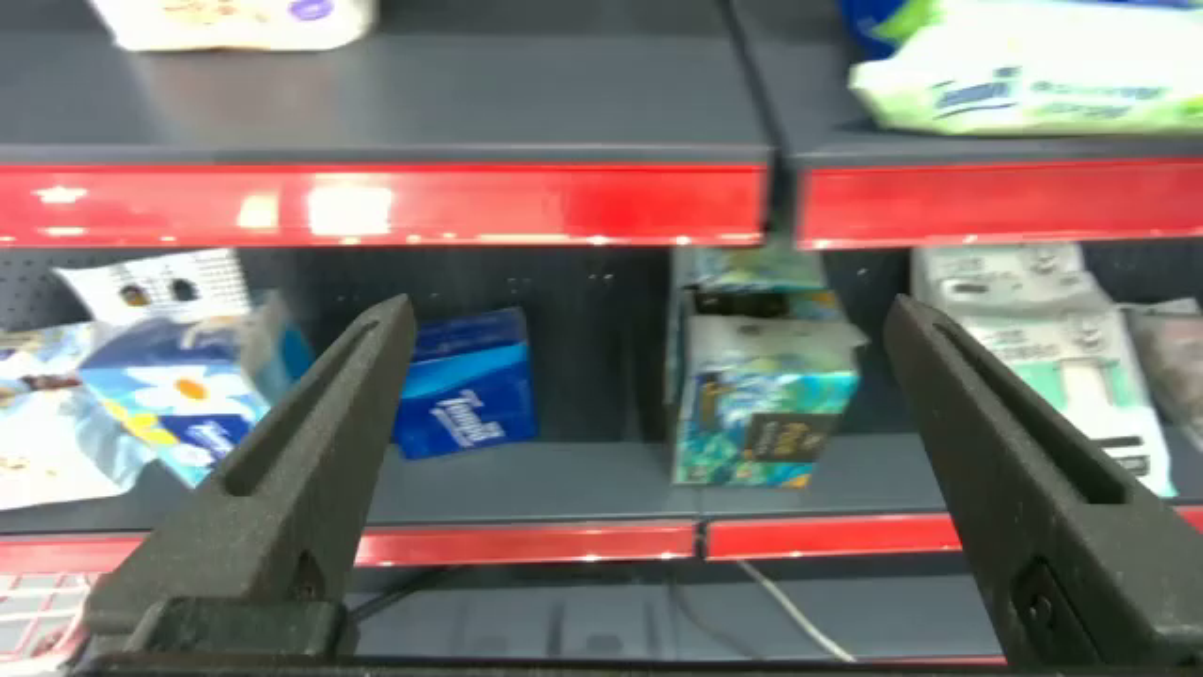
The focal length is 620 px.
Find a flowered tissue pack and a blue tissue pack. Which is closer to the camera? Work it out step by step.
Flowered tissue pack: at (185, 378), depth: about 50.2 cm
Blue tissue pack: at (465, 410), depth: about 61.3 cm
Depths: 50.2 < 61.3
Closer: flowered tissue pack
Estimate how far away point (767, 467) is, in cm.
60.9
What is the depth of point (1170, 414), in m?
0.72
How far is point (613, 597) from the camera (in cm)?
95.3
